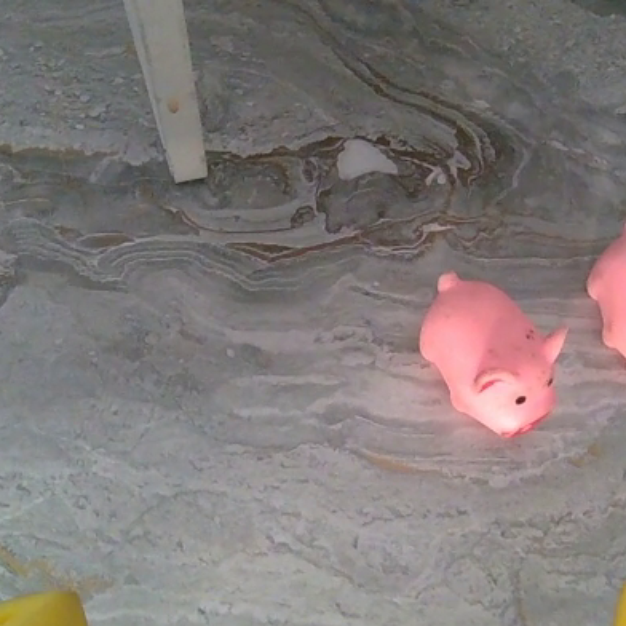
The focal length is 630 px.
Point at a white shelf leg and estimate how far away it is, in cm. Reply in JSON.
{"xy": [157, 63], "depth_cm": 16.8}
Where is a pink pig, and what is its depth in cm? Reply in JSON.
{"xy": [486, 350], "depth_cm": 17.4}
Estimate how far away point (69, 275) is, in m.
0.20
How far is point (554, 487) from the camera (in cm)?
18.7
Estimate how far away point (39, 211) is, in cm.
20.5
